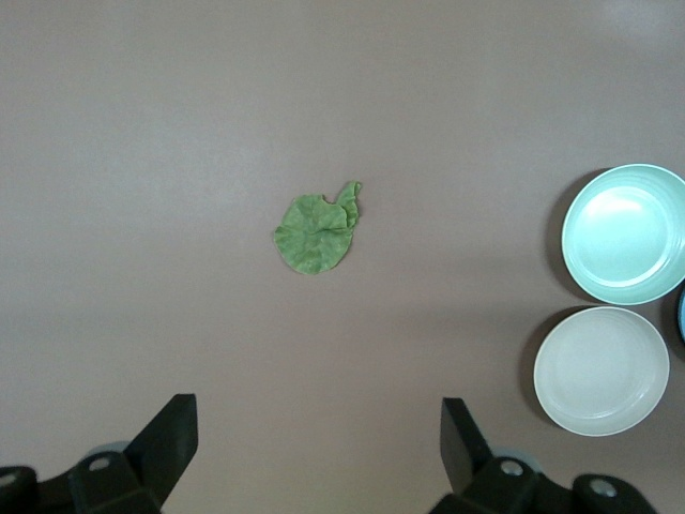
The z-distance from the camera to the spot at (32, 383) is 630 mm.
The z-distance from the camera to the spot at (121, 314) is 616 mm.
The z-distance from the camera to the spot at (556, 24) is 566 mm.
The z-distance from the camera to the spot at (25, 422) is 637 mm.
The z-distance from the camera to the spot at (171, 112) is 580 mm.
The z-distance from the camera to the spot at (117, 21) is 565 mm.
